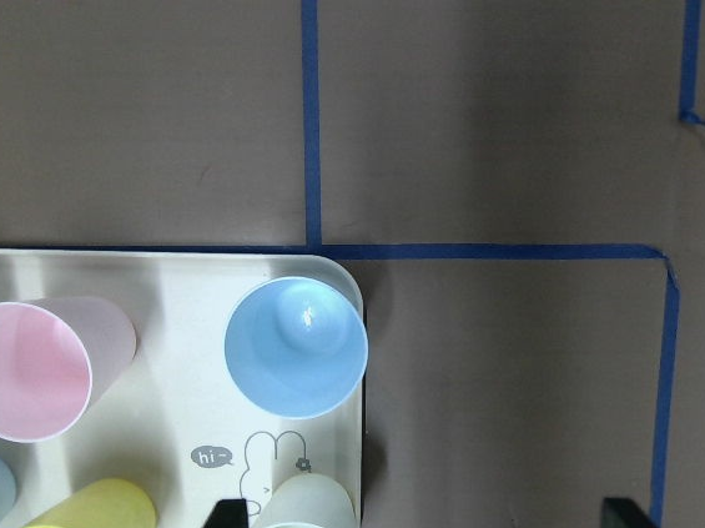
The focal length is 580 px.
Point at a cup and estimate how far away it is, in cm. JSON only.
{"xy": [55, 352], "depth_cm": 36.6}
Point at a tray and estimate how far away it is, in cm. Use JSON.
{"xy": [175, 430], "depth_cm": 39.7}
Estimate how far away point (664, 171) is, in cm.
37.4
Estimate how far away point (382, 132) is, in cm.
36.8
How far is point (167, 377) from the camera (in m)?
0.39
